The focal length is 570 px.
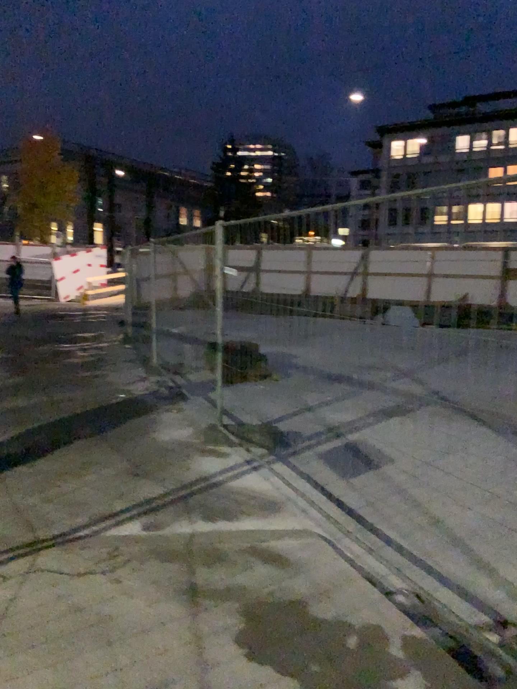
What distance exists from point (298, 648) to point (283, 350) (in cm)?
200

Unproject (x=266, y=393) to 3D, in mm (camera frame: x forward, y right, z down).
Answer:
(4164, 66, 408)

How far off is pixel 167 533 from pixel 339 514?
1.10 meters

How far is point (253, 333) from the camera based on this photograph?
4379mm

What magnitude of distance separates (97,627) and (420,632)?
1372 mm

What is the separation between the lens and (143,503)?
3.82 metres

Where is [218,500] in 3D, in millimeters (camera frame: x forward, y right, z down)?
(3883, -267, 1111)

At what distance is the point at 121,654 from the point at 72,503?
1.72m

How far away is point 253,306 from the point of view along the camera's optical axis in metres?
4.43

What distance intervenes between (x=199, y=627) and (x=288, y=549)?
2.85 feet

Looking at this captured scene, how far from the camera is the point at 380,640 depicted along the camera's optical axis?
2.37 metres

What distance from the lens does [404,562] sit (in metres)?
3.05

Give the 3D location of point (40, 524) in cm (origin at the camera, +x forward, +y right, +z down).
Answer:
(347, -131, 114)

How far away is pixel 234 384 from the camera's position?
15.6 feet

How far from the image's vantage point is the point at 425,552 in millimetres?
3186

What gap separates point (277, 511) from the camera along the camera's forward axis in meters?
3.70

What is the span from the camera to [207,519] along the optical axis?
3.57 metres
